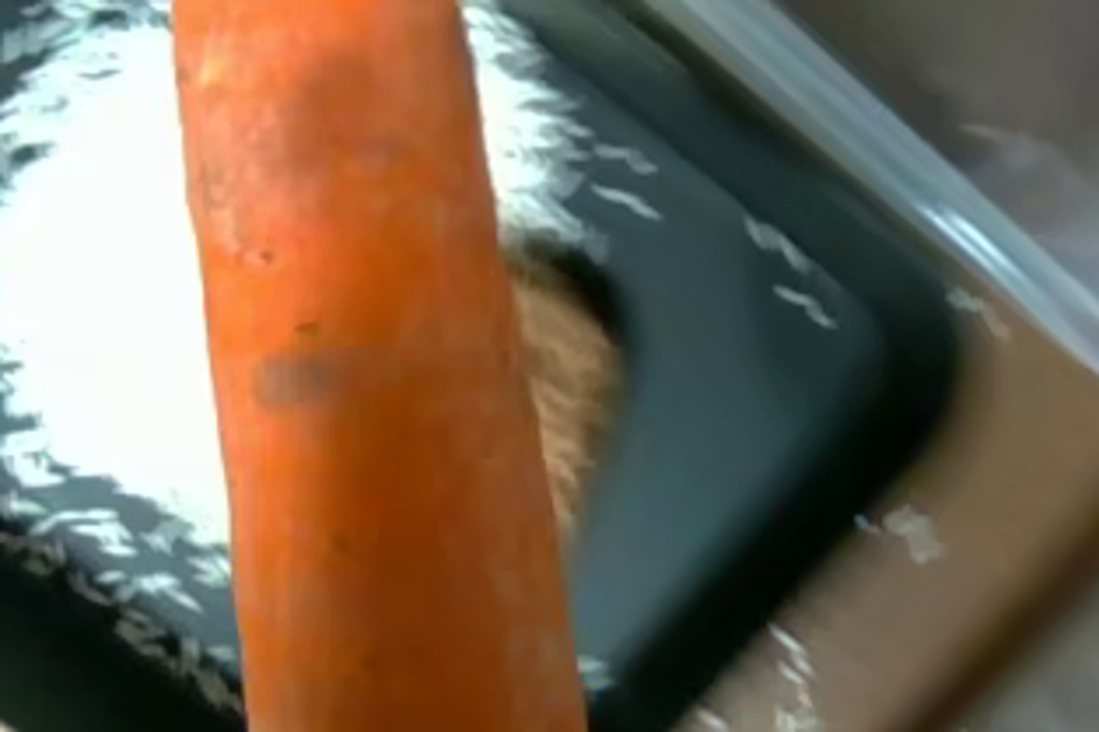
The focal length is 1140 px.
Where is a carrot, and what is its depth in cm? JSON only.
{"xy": [400, 576], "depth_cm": 8.2}
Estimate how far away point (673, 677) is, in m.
0.259
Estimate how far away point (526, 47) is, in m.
0.224
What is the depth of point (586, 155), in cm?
22.8
